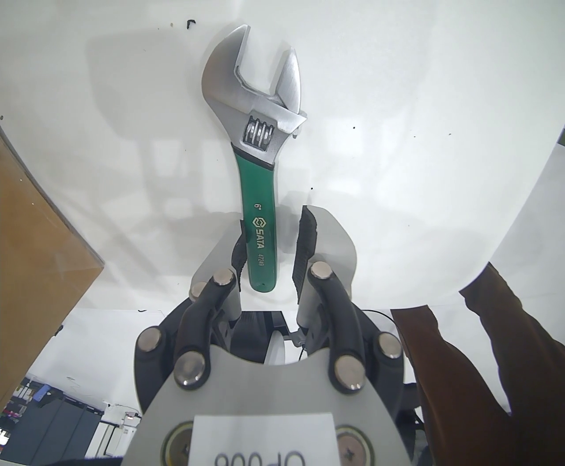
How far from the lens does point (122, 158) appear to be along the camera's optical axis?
0.363 feet

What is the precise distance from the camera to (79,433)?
319.1cm

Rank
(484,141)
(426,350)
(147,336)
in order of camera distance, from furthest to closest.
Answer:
(426,350) → (484,141) → (147,336)

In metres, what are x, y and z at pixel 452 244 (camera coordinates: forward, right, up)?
(0.131, 0.116, -0.011)

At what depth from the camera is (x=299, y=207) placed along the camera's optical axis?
0.122 meters

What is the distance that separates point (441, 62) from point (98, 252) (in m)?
0.237

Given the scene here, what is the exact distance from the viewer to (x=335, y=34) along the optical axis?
0.072 metres

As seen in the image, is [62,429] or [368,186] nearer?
[368,186]

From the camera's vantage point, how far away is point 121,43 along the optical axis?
78 mm

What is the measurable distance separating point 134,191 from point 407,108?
14.8cm

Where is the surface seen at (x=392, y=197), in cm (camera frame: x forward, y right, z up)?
(11.3, 6.4, 1.6)

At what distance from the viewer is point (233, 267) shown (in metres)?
0.099

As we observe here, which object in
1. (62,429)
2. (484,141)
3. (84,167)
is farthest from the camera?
(62,429)

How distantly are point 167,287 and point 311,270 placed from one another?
0.498 ft

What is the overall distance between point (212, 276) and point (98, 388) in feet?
12.794

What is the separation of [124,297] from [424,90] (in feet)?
0.880

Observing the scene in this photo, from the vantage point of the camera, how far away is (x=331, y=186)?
0.112m

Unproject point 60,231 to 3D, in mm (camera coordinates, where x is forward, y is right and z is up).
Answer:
(141, -149, -2)

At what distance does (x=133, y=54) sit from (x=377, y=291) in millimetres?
205

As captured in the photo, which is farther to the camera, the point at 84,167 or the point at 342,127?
the point at 84,167

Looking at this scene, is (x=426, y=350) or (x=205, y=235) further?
(x=426, y=350)

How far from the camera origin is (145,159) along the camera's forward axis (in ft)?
0.362

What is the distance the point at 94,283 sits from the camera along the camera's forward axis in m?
0.191
